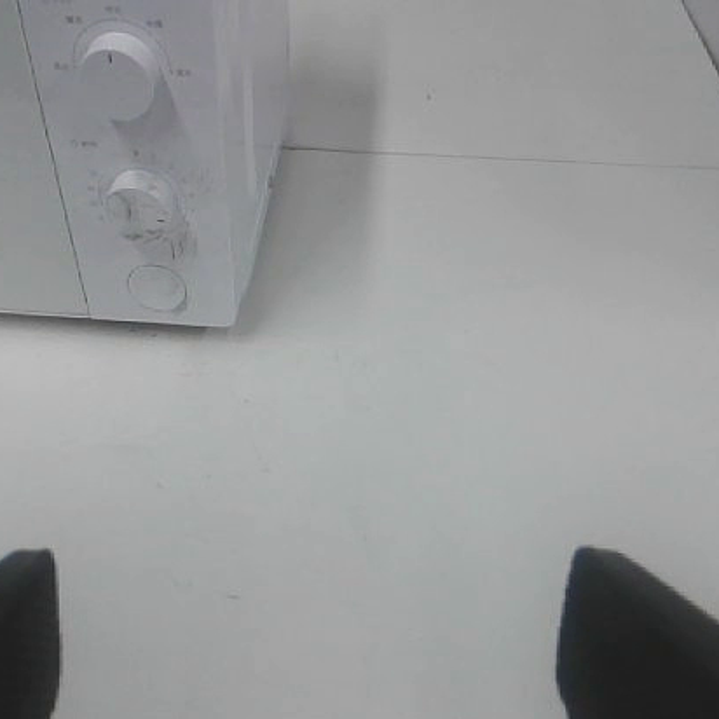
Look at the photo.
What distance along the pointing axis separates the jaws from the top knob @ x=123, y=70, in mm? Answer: 339
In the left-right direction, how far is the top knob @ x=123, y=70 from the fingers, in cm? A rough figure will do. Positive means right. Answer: -8
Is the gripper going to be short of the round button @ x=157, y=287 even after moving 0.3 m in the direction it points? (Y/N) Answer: Y
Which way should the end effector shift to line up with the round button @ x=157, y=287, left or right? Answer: left
